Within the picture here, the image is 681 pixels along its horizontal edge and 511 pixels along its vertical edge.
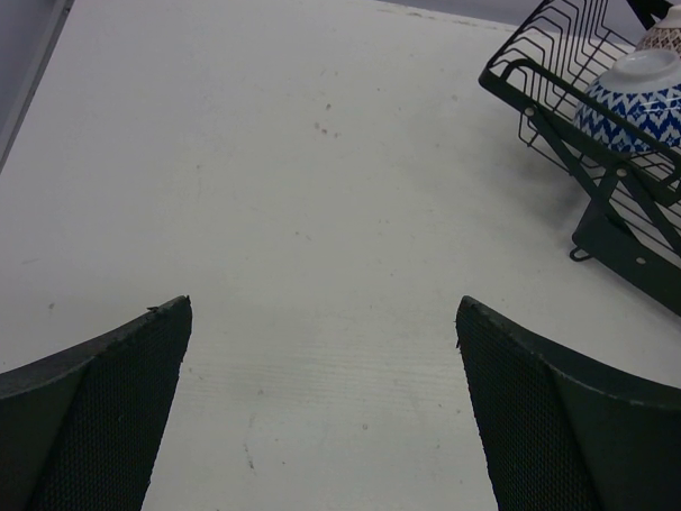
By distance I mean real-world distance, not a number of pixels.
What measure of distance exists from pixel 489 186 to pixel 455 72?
0.177 metres

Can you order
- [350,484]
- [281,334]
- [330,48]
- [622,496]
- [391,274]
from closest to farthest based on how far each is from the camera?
[622,496], [350,484], [281,334], [391,274], [330,48]

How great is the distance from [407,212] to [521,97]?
0.155 m

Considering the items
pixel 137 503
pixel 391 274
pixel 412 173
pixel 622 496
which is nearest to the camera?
pixel 622 496

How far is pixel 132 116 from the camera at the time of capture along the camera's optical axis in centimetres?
46.9

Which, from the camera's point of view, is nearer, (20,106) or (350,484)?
(350,484)

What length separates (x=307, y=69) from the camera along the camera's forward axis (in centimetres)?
53.4

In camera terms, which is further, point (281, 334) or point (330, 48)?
point (330, 48)

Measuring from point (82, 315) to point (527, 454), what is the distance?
38.6 cm

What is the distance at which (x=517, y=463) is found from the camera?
0.100 m

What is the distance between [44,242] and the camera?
15.70 inches

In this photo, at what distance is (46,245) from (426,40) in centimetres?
51.2

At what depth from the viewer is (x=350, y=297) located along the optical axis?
1.373 feet

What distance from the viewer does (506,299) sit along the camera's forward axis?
17.38 inches

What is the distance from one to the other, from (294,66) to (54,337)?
38.9 cm

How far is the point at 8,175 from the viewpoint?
42.2 centimetres

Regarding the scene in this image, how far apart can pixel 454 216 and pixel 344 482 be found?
0.931ft

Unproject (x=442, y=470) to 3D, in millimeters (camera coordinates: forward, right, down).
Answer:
(365, 85, 180)

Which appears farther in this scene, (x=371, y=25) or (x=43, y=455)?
(x=371, y=25)

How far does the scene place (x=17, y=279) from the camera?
38.1 centimetres

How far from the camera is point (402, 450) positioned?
1.206 ft

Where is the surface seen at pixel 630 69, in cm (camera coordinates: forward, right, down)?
(39.1, 26.4, -17.0)

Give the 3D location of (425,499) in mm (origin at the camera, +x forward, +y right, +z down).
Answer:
(355, 69, 199)
